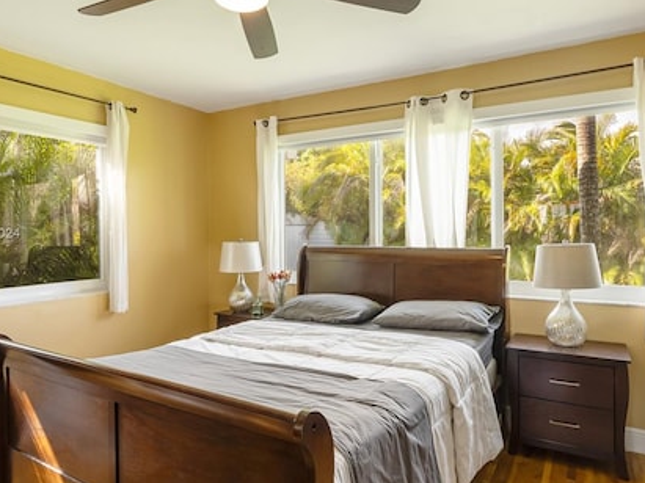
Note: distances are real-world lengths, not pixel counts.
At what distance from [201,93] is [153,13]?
151cm

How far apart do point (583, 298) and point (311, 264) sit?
198 cm

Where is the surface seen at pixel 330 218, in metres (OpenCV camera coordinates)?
(0.07, -0.20, 4.13)

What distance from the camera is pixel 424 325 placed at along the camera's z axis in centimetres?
282

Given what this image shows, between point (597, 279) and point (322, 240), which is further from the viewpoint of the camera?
point (322, 240)

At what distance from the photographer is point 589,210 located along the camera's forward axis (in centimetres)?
311

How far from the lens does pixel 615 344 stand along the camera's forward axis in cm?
294

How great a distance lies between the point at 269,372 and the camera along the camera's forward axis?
2.00 metres

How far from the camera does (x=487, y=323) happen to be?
277cm

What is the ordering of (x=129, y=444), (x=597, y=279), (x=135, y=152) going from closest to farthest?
(x=129, y=444), (x=597, y=279), (x=135, y=152)

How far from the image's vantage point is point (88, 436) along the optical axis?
170cm

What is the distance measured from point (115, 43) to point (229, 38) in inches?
29.9

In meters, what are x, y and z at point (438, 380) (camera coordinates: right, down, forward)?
(0.49, 0.59, 1.97)

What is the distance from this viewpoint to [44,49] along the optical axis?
3112mm

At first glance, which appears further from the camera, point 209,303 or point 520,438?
point 209,303

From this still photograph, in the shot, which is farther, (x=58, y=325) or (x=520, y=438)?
(x=58, y=325)

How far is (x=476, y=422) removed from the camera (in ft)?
7.06

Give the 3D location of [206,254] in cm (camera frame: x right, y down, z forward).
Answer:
(-119, 14, 477)

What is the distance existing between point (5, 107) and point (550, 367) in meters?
3.84

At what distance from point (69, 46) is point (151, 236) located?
1.66 m

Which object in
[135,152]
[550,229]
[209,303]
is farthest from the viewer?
[209,303]

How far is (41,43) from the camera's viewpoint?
9.86 feet

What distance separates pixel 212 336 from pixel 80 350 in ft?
5.15
